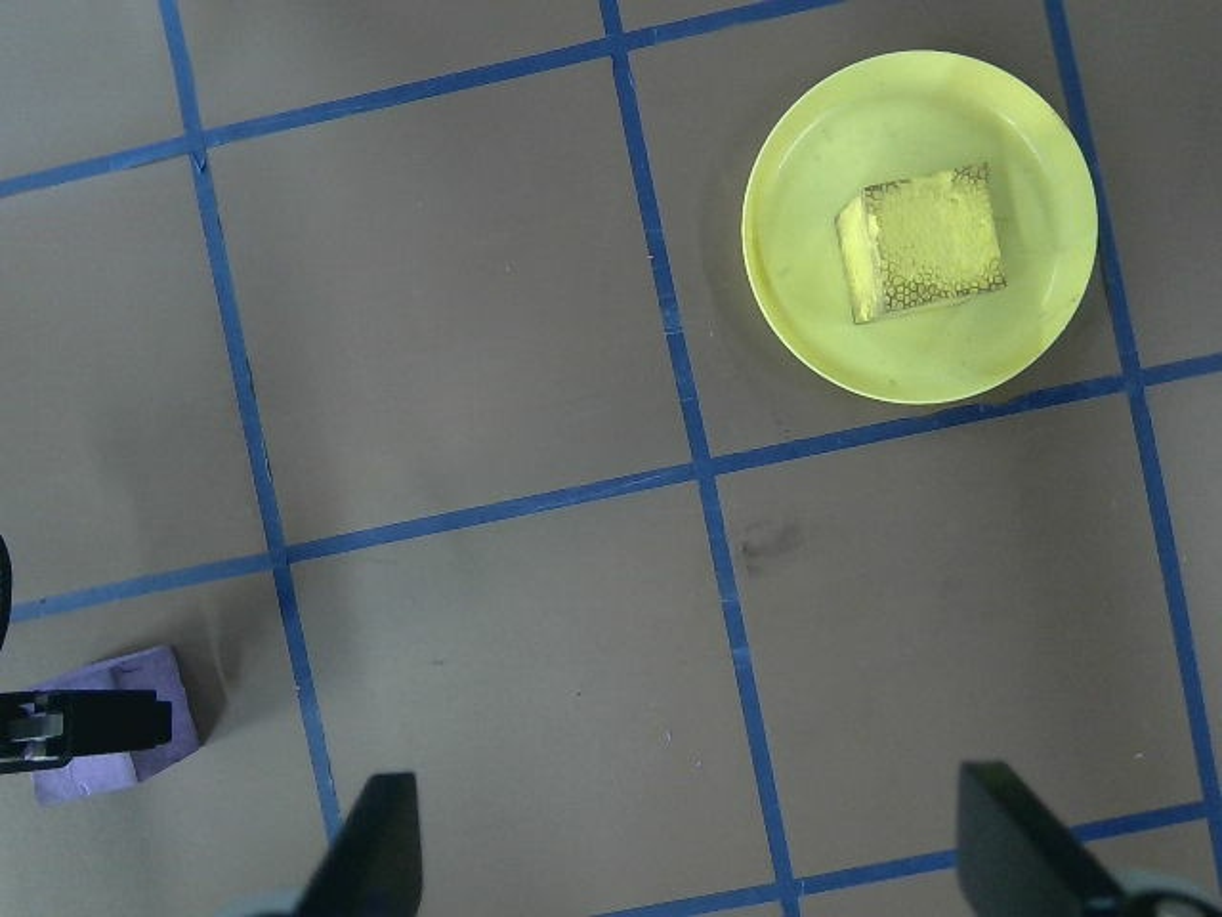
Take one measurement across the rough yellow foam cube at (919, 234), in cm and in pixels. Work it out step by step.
Actual size: about 5.9 cm
Edges: (907, 179), (934, 303)
Apparent size = sqrt((934 - 907)^2 + (303 - 179)^2) = 127 px
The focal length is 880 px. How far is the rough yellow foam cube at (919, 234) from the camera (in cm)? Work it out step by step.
Depth = focal length * actual size / apparent size = 880 * 5.9 / 127 = 40.9 cm
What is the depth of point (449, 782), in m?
0.496
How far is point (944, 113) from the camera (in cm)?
47.6
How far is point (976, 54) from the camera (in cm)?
47.7
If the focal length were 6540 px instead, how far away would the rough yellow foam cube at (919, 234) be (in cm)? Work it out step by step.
Depth = focal length * actual size / apparent size = 6540 * 5.9 / 127 = 303.8 cm
